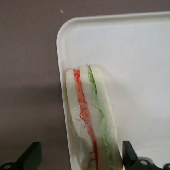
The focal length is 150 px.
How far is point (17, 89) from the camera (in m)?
0.233
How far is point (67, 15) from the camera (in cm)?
21.4
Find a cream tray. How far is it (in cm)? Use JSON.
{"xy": [163, 77], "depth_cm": 22.9}
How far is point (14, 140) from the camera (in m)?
0.249
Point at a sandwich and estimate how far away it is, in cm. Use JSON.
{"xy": [90, 123], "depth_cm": 15.7}
